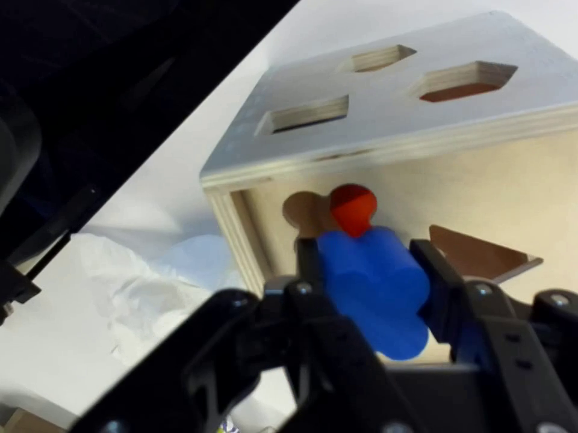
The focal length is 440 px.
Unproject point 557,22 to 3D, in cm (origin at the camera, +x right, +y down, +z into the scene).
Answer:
(15.3, -11.1, 25.5)

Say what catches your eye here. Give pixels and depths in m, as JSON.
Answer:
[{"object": "blue block", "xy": [381, 294], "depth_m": 0.142}]

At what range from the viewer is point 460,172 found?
0.543 feet

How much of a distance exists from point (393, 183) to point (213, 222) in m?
0.218

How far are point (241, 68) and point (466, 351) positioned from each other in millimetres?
239

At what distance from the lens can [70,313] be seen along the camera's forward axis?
1.472 ft

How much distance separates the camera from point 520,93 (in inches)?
6.01

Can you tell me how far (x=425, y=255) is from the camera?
15.0 cm

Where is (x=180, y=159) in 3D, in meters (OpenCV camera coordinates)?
(-0.083, -0.043, 0.335)

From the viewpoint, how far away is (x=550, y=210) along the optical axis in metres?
0.168

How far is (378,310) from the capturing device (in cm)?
14.4

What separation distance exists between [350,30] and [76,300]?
359mm

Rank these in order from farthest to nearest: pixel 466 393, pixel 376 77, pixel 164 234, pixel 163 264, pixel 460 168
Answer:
pixel 164 234, pixel 163 264, pixel 376 77, pixel 460 168, pixel 466 393

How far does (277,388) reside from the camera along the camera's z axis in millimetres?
477

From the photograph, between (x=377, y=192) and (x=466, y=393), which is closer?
(x=466, y=393)

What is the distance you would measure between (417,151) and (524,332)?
0.072m

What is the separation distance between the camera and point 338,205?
0.175m

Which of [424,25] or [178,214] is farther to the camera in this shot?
[178,214]
